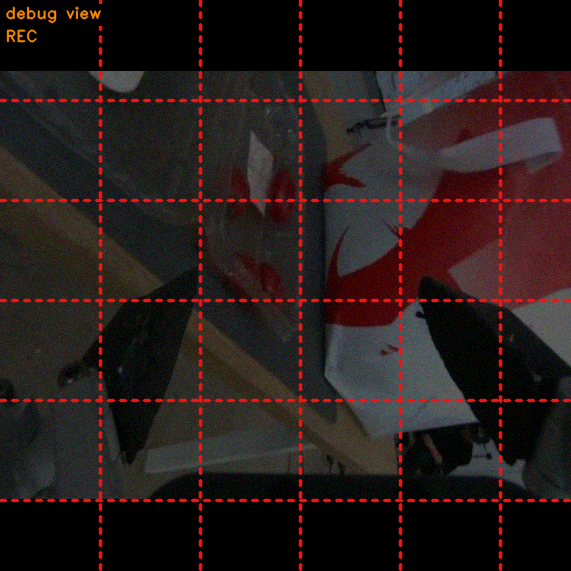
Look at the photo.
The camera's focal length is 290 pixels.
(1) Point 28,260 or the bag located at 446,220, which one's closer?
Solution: The bag located at 446,220 sits closer.
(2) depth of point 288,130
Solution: Around 29.8 centimetres.
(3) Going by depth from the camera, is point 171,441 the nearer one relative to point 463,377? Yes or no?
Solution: No.
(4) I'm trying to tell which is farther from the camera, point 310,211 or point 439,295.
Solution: Point 310,211 is further away.
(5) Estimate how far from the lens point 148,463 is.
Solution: I'd say 92.8 centimetres.
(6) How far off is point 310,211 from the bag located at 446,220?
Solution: That's roughly 16.6 centimetres.
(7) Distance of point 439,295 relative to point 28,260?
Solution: I get 99.5 centimetres.
